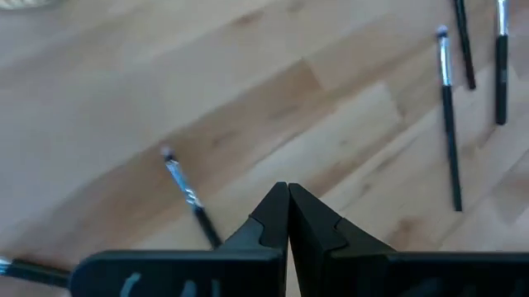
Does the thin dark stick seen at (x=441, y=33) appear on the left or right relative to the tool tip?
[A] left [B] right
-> B
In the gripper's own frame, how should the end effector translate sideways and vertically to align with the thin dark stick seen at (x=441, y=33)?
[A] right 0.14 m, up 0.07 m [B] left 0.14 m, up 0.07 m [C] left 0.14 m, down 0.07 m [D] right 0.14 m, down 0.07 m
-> A
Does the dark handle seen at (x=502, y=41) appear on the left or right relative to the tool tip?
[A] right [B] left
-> A
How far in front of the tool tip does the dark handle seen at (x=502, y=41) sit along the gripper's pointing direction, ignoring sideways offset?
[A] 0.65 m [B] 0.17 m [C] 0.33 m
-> B
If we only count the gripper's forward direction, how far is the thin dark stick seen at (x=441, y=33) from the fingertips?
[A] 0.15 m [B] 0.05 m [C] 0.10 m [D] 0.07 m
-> A
